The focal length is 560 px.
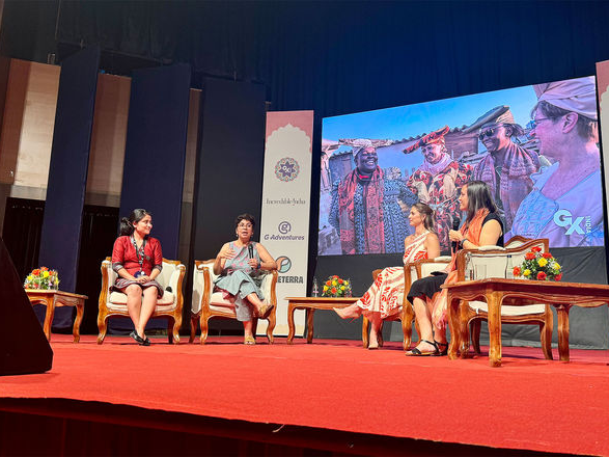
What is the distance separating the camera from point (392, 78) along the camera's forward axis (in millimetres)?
8380

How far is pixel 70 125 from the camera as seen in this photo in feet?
26.3

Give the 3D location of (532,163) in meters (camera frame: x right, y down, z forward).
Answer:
(2.75, -0.78, 6.54)

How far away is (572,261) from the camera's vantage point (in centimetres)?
613

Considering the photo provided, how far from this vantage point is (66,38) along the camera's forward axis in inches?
332

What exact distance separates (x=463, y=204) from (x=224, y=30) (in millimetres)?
6258

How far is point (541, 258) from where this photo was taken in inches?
130

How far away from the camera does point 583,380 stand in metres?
2.09

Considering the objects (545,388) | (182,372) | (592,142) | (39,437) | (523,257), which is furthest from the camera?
(592,142)

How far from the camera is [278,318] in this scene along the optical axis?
785cm

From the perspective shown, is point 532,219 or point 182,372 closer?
point 182,372

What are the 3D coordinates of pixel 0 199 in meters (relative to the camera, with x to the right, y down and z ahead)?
(-4.13, -0.39, 7.91)

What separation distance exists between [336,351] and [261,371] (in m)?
2.09

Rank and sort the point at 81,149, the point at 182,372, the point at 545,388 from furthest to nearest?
1. the point at 81,149
2. the point at 182,372
3. the point at 545,388

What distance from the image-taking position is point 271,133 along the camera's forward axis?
8328 millimetres

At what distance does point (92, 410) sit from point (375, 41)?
8211 mm

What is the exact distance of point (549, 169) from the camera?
6.41 meters

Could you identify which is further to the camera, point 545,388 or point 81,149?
point 81,149

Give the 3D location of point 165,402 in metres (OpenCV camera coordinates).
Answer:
(-0.31, 0.39, 1.29)

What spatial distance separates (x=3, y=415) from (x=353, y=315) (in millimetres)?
3844

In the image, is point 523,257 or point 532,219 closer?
point 523,257

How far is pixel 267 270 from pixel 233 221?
2.86 meters

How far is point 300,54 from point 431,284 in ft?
19.6
